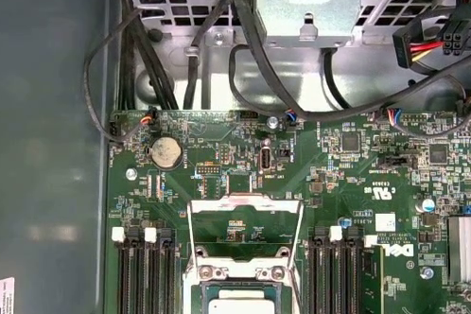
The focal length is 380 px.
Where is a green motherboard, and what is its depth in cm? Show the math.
Location: (347, 203)
Endpoints: (106, 260), (451, 270)
Span in pixels = sqrt((451 - 106)**2 + (270 - 260)**2) = 345 px
Real span ~ 22.7 cm
Distance = focal length * real span / span in pixels = 380 * 22.7 / 345 = 25.0 cm
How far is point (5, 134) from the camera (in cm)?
14.2
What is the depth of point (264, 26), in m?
0.17
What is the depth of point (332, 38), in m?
0.17
